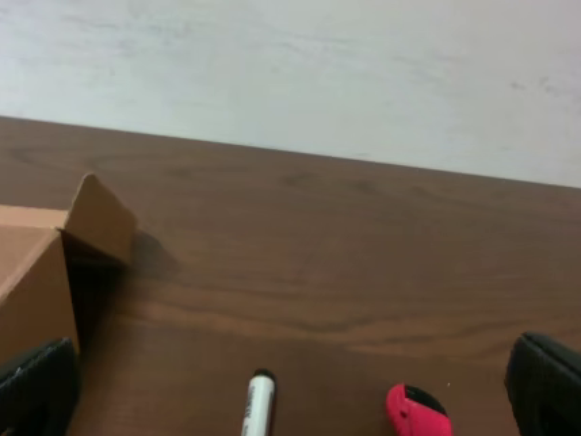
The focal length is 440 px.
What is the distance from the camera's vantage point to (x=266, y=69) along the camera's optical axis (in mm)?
563

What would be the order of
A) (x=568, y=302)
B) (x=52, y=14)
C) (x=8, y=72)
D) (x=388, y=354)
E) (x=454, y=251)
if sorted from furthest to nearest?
(x=8, y=72) → (x=52, y=14) → (x=454, y=251) → (x=568, y=302) → (x=388, y=354)

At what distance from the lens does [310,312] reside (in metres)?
0.35

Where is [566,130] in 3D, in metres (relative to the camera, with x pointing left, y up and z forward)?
(-0.374, 0.118, 0.593)

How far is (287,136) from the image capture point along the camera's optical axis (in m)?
0.61

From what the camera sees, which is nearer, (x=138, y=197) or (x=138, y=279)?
(x=138, y=279)

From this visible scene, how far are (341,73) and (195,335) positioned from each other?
0.39m

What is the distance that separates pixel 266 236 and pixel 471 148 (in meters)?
0.34

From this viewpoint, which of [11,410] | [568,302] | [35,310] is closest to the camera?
[11,410]

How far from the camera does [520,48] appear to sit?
0.54m

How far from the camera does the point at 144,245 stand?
1.314ft

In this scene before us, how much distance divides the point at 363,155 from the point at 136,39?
1.104 ft

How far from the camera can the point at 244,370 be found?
11.77 inches

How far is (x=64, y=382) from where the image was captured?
0.307 ft

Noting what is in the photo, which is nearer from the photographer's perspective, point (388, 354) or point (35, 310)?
point (35, 310)

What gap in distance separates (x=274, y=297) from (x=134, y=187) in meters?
0.22

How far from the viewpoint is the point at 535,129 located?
59.3 cm

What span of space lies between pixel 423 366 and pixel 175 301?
0.19m

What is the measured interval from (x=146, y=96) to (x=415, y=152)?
0.38 m

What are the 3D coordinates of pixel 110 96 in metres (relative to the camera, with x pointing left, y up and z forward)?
(0.244, 0.164, 0.588)

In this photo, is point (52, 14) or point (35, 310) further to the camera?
point (52, 14)

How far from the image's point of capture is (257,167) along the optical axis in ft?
1.87

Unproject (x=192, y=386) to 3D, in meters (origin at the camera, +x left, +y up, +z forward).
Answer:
(0.063, -0.108, 0.283)
